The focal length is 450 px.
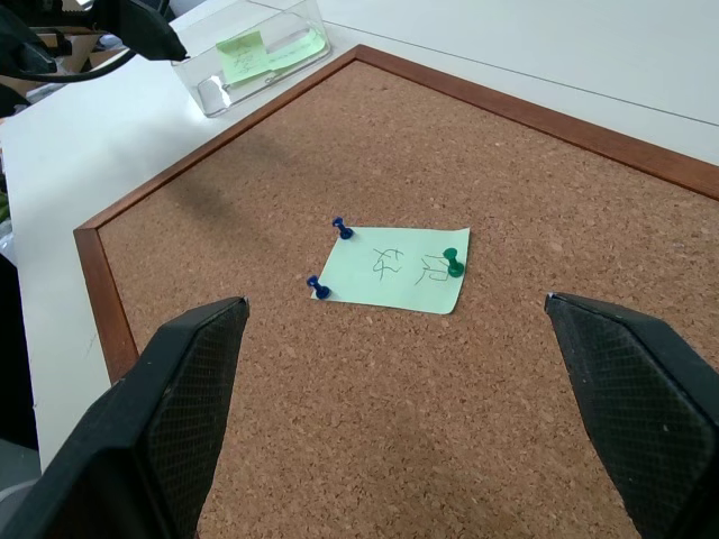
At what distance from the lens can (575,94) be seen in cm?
28.1

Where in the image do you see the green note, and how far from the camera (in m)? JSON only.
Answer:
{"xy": [396, 271], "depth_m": 0.224}

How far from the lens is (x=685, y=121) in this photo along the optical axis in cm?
24.0

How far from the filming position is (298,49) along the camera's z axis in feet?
1.48

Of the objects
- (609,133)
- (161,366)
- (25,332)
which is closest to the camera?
(161,366)

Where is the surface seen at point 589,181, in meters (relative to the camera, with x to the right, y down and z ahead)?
(0.120, -0.046, 0.222)

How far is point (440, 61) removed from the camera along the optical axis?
0.36 m

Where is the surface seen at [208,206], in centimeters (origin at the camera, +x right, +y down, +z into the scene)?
(-10.4, -4.7, 31.6)

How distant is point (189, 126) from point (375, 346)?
327mm

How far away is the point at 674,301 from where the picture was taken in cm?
17.1

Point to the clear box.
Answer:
(270, 75)

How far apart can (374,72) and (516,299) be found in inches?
9.95

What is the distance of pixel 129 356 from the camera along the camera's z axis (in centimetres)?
24.6

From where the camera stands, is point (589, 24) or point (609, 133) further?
point (589, 24)

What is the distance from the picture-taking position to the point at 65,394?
250 millimetres

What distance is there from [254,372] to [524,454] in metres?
0.12

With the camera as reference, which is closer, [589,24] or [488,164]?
[488,164]

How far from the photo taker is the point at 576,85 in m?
0.29

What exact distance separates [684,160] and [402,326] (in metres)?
0.16
